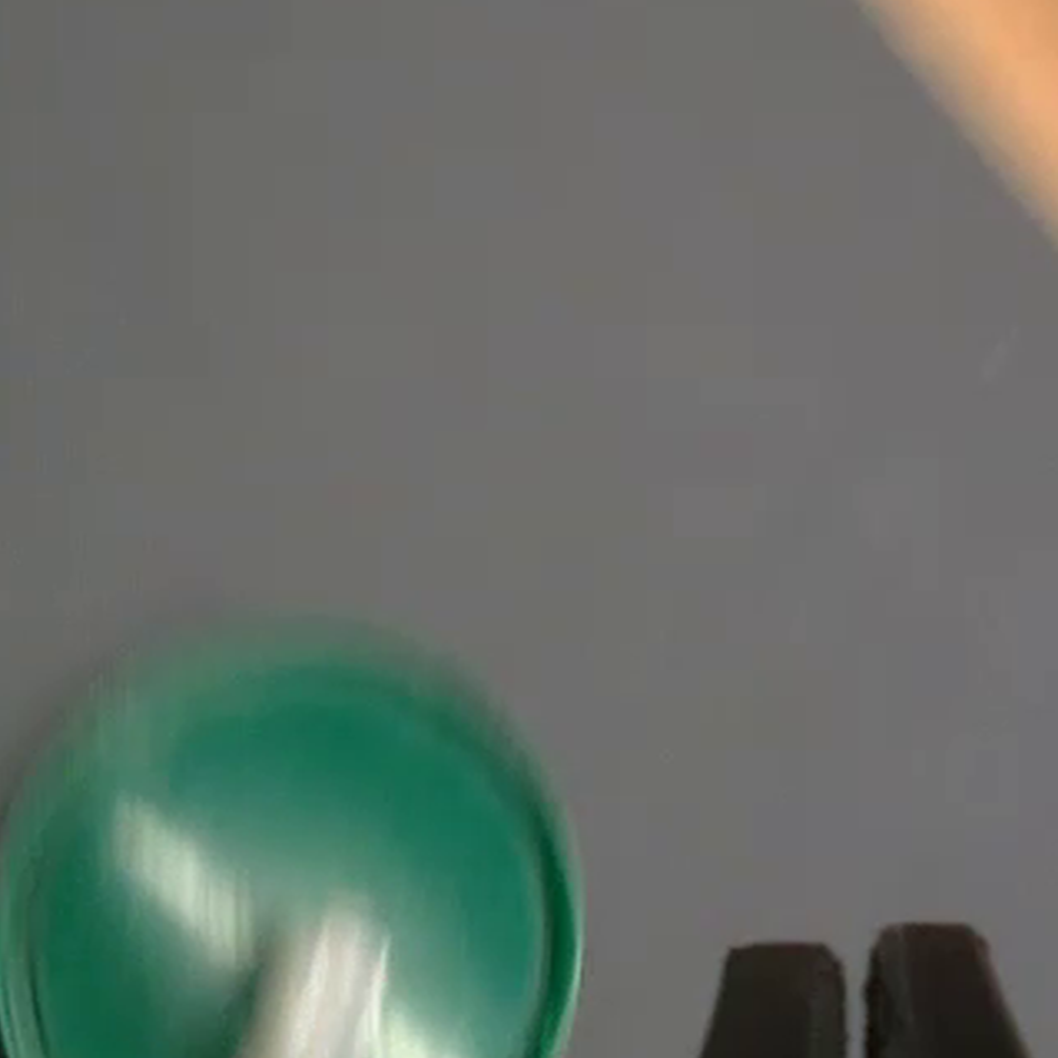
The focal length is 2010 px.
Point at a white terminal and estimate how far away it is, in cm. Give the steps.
Pixel: (306, 1049)
Edges: (252, 1014), (373, 1049)
Size in the image = √((373 − 252)² + (1049 − 1014)²) = 126 px
True size ≈ 1.8 cm
Depth = focal length × true size / size in the image = 2010 × 1.8 / 126 = 28.7 cm
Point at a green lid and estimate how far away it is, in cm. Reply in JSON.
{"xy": [247, 784], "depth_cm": 29.3}
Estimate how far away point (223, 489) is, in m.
0.303
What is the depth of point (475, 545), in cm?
31.9
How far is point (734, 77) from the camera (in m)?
0.359
